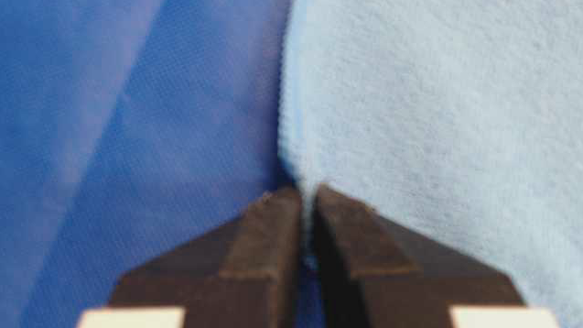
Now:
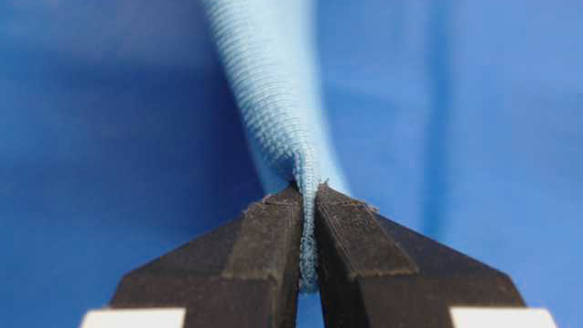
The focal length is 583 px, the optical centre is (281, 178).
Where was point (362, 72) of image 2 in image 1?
out of view
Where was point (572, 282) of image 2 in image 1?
out of view
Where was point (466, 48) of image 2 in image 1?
out of view
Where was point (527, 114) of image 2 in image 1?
out of view
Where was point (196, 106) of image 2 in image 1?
out of view
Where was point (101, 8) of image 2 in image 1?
out of view
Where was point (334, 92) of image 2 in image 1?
out of view
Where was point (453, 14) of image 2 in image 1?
out of view
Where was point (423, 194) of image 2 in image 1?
out of view
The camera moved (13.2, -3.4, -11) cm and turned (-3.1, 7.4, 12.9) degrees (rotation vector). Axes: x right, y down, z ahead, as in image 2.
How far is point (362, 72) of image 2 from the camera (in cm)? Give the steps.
Match in image 1: out of view, so can't triangulate
Estimated depth ≈ 30.1 cm
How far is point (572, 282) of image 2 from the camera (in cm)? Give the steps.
Match in image 1: out of view, so can't triangulate
Estimated depth ≈ 29.2 cm
